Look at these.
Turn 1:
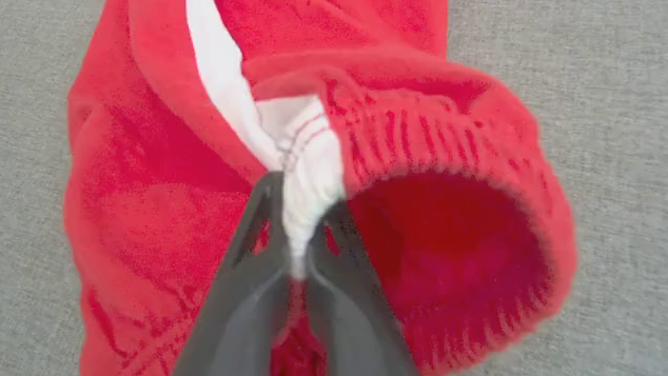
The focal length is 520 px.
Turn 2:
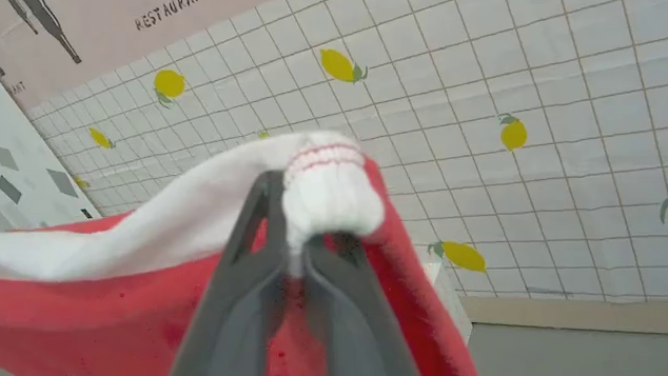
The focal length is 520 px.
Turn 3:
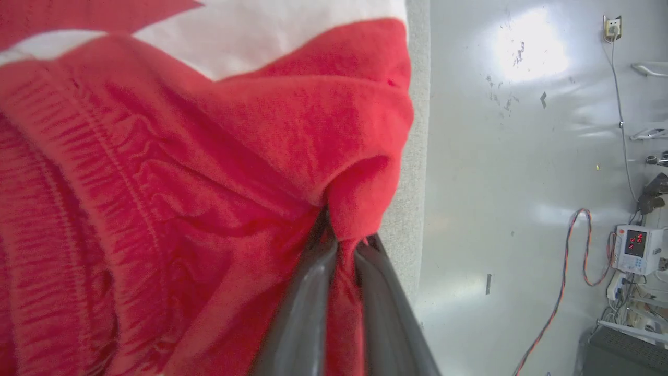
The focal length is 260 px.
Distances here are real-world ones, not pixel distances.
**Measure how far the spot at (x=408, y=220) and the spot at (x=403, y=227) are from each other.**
0.7 centimetres

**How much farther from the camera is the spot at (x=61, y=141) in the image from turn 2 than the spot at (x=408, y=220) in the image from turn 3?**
91.2 centimetres

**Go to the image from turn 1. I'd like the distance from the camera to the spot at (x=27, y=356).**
18.9 centimetres

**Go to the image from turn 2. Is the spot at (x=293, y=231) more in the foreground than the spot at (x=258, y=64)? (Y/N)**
Y

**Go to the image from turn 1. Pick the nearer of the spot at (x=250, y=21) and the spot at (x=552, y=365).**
the spot at (x=552, y=365)

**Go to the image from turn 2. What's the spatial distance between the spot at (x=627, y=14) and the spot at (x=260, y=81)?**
45.6 centimetres

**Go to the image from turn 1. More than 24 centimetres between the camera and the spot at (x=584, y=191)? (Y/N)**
N

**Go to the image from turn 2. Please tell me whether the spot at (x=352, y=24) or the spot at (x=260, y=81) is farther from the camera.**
the spot at (x=260, y=81)

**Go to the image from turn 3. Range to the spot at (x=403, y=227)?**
17.7 centimetres

